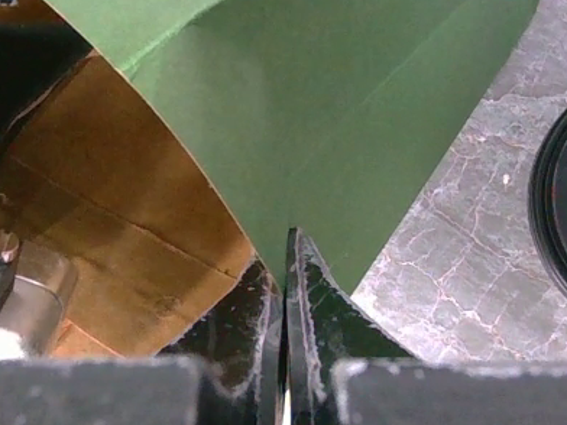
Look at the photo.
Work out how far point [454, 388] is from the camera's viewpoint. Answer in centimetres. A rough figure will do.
Estimated at 3 centimetres.
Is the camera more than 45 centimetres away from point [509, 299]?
no
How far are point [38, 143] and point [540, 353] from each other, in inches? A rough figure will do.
They're about 9 inches apart.
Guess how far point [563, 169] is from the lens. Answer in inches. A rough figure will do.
It's 8 inches away.
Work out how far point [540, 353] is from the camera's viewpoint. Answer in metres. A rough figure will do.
0.30 metres.
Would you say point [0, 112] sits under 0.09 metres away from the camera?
no
